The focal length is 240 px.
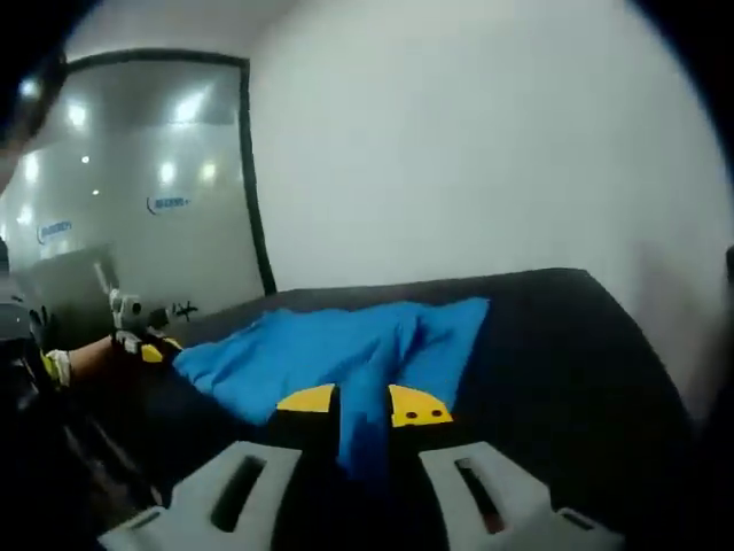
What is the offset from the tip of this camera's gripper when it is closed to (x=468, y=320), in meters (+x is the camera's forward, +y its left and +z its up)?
(0.163, -0.122, -0.005)

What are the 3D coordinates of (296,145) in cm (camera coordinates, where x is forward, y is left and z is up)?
(87.7, 28.9, 53.5)

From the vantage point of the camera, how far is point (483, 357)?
21.3 centimetres

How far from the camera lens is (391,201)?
2.285 ft

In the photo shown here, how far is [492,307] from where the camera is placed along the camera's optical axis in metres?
0.345

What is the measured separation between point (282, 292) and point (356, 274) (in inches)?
16.79

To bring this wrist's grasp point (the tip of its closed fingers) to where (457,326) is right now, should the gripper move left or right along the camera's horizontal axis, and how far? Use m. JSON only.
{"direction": "right", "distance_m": 0.104}

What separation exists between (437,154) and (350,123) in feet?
1.099

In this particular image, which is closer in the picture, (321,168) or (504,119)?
(504,119)

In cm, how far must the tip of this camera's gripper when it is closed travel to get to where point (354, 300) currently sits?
49.2

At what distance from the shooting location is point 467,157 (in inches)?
20.86

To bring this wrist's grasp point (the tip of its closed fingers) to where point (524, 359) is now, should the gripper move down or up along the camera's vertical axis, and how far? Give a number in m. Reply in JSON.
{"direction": "down", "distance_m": 0.026}

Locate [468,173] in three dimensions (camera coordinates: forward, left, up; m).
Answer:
(0.541, -0.261, 0.255)

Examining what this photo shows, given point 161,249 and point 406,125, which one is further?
point 161,249

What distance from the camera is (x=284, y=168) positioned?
0.948 m

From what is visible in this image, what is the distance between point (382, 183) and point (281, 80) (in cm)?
82.1

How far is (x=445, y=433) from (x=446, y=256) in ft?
2.011

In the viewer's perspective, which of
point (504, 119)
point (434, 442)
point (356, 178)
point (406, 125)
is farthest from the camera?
point (356, 178)

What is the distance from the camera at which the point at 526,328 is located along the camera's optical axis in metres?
0.239

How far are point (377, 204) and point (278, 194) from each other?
54.2cm

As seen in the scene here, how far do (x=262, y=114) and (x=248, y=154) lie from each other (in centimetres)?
23.5

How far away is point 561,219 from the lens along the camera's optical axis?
1.387ft

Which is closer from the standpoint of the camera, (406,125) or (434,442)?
(434,442)

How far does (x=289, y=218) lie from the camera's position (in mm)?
998

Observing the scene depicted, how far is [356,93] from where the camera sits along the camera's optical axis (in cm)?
65.8

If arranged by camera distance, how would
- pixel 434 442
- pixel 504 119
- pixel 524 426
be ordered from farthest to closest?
pixel 504 119 → pixel 524 426 → pixel 434 442

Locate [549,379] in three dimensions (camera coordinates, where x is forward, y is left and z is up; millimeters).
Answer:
(141, -150, -86)
